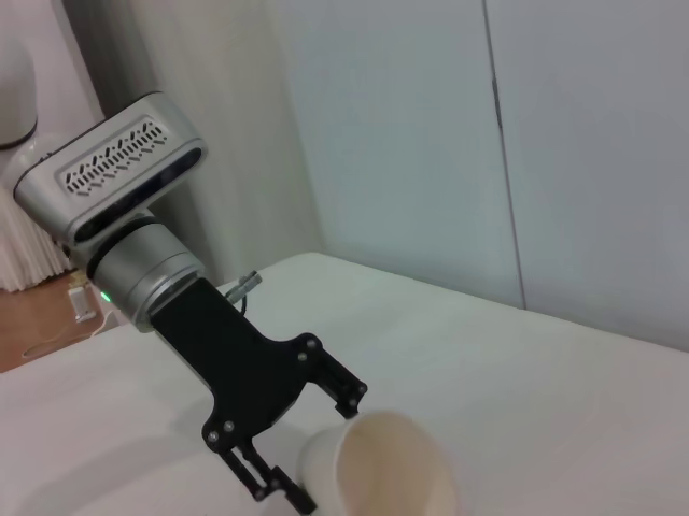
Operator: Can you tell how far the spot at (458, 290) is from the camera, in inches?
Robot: Around 30.2in
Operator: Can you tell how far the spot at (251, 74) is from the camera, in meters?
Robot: Around 1.259m
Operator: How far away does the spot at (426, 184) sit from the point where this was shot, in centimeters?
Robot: Around 73.9cm
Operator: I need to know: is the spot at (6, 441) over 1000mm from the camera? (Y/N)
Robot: N
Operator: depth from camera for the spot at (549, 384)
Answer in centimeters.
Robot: Around 54.4cm
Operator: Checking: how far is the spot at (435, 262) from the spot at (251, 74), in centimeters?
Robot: Around 66.8cm
